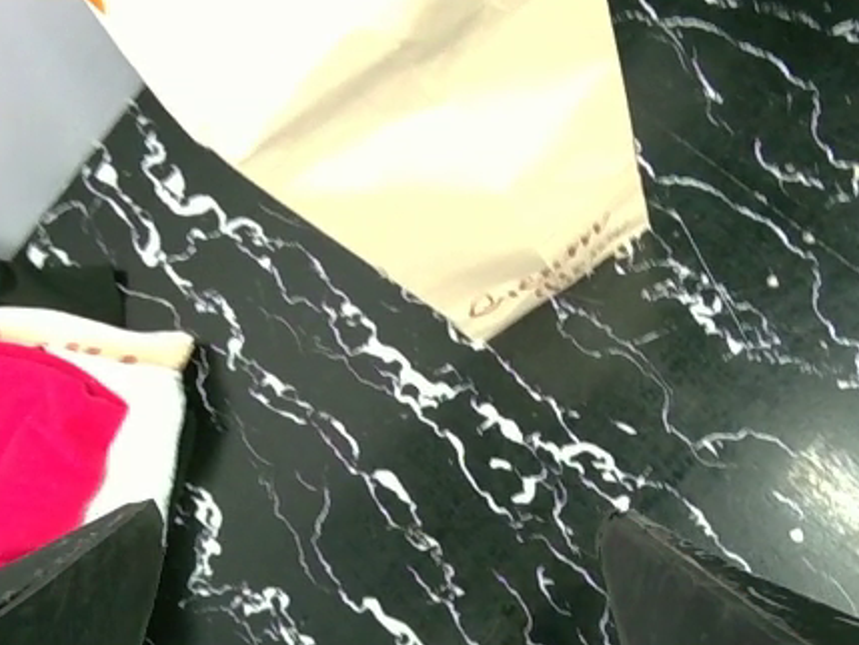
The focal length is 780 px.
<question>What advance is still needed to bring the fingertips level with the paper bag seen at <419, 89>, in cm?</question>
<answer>Roughly 13.3 centimeters.</answer>
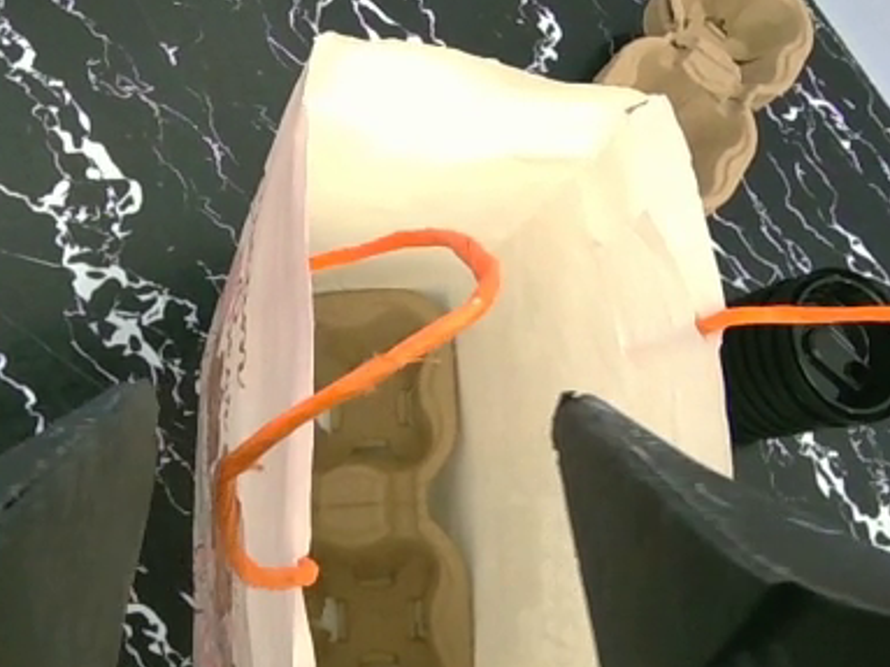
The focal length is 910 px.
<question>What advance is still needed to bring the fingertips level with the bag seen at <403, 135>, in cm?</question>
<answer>Roughly 14.5 centimeters.</answer>
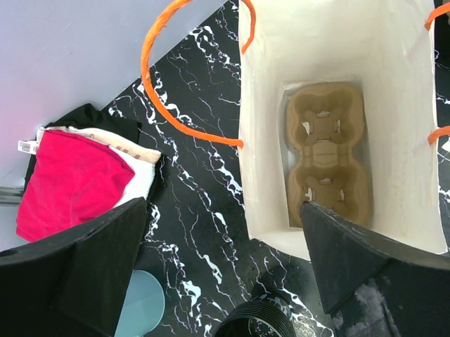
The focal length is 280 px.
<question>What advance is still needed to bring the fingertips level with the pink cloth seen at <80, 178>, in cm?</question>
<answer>Roughly 22.5 centimeters.</answer>
